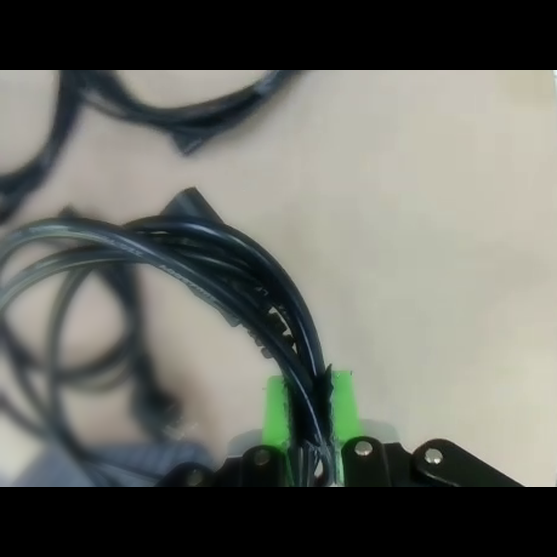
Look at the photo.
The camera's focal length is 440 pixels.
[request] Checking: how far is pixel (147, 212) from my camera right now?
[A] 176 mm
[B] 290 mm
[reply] B
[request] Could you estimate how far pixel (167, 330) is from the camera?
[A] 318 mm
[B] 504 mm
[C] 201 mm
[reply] A
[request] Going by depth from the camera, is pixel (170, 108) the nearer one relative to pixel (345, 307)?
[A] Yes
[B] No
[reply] A
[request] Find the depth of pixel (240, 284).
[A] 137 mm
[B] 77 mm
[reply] A
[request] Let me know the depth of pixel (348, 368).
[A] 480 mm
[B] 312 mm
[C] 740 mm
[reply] B
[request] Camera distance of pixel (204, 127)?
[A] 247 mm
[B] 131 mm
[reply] A
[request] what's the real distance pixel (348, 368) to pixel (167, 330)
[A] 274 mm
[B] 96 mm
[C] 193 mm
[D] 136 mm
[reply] D
